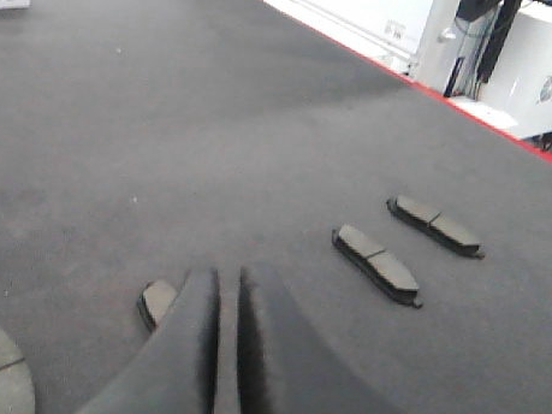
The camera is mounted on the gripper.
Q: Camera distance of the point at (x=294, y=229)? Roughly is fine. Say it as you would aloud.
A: six hundred twenty-two millimetres
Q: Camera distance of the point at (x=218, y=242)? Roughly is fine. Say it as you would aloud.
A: five hundred seventy-seven millimetres
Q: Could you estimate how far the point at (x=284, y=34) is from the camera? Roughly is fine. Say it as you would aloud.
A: one thousand one hundred sixty-five millimetres
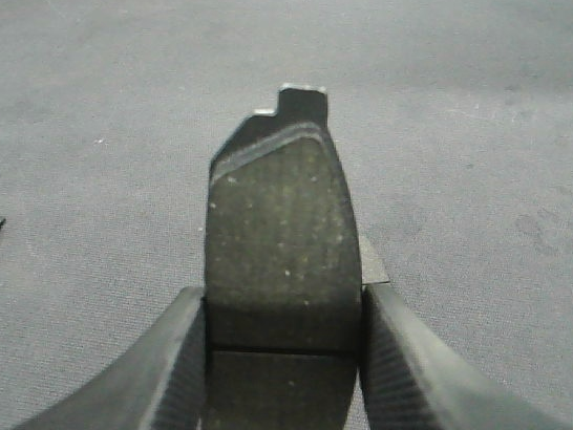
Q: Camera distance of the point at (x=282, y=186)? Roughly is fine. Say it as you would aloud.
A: one hundred five millimetres
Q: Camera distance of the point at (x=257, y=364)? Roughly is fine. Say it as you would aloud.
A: one hundred fifteen millimetres
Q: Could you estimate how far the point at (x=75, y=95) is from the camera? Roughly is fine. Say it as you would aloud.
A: six hundred fifteen millimetres
